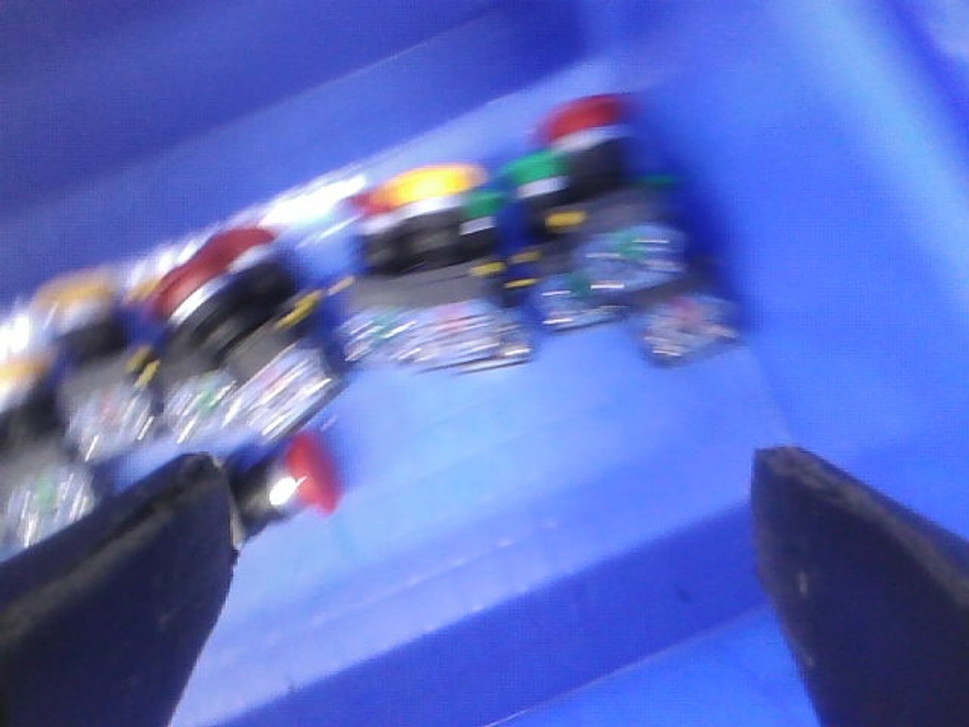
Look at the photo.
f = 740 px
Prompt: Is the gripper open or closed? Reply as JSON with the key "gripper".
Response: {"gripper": "open"}

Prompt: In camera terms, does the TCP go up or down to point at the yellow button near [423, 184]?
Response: Go up.

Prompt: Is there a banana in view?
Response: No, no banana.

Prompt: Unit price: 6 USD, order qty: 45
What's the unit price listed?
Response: The unit price is 6 USD.

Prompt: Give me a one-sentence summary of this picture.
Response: A blurry wrist-camera view of a blue bin holding a row of push-button-like parts with red, yellow and green tops, with two dark gripper fingers at the bottom corners.

